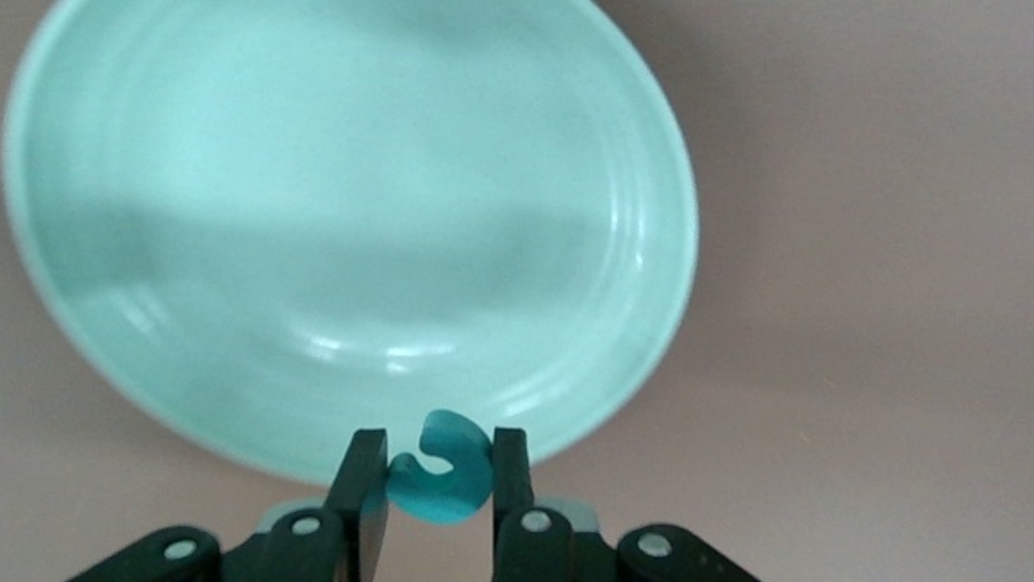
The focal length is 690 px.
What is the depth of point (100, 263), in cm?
21.6
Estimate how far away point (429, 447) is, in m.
0.152
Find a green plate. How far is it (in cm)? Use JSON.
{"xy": [225, 129], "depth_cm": 20.6}
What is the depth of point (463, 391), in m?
0.246
